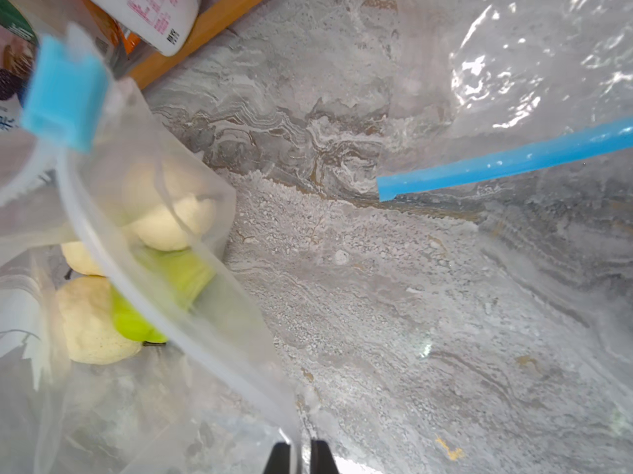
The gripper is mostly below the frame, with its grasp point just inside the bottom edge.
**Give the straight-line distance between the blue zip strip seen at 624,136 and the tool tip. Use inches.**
8.1

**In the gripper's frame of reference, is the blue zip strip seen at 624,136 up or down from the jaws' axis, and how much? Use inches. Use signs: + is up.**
2.8

